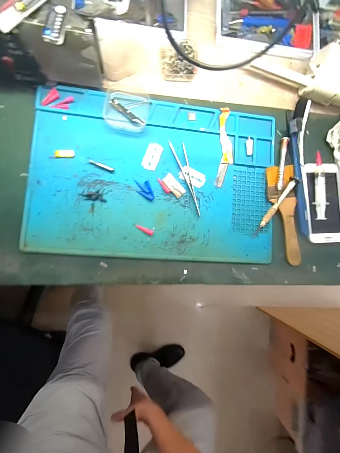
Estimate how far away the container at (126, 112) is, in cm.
30.5
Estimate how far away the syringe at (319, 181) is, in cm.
33.9
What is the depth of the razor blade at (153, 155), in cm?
31.3
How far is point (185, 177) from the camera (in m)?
0.314
